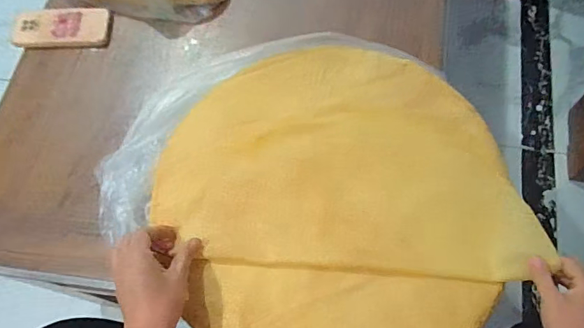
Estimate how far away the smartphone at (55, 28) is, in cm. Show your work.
Opposite edges: (13, 29), (112, 27)
True span parallel to the image plane ≈ 17.8 cm
Span in pixels = √((112 − 13)² + (29 − 27)²) = 99 px
Focal length ≈ 430 px
Distance from the camera = focal length × true span ÷ span in pixels = 430 × 17.8 ÷ 99 = 77.3 cm
